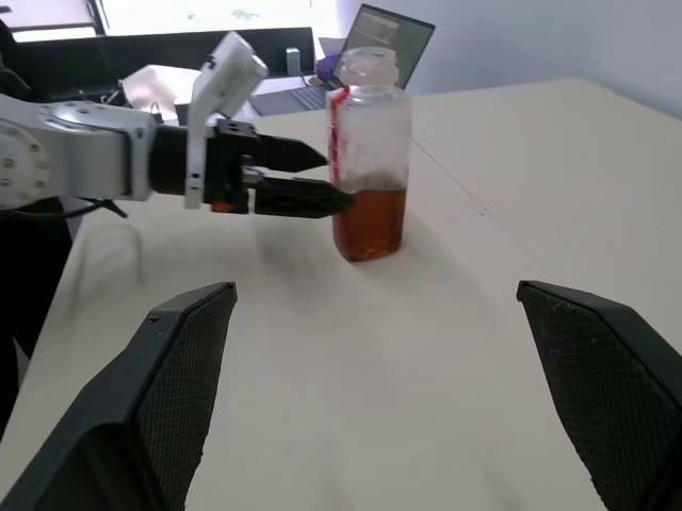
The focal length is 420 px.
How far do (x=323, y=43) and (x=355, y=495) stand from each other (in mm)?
1054

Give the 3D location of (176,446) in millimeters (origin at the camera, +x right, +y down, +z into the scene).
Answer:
(-25, 31, 67)

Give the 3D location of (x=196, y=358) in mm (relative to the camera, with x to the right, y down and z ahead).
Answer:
(-25, 19, 77)

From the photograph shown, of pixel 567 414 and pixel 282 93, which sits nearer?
pixel 567 414

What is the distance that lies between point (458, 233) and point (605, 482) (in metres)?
0.345

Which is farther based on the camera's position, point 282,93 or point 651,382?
point 282,93

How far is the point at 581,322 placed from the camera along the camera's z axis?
0.257ft

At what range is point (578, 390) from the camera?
7.9cm

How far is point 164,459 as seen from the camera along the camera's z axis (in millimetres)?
63

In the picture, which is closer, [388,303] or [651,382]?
[651,382]

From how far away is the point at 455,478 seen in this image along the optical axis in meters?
0.224

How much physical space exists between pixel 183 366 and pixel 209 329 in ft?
0.048

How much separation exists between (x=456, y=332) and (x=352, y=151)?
15.4 centimetres

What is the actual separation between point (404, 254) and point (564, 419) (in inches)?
11.71

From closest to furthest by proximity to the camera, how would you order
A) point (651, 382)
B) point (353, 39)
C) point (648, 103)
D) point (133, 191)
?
point (651, 382)
point (133, 191)
point (648, 103)
point (353, 39)

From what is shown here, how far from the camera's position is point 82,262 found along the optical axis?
38.3 cm

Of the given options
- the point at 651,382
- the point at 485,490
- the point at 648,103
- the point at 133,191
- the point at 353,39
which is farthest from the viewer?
the point at 353,39

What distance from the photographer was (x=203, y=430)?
0.256 feet

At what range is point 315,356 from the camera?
0.966ft

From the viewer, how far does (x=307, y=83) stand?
1.054m

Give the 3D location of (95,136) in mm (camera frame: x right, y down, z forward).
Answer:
(-155, -77, 271)

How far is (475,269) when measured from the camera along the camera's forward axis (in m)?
0.362
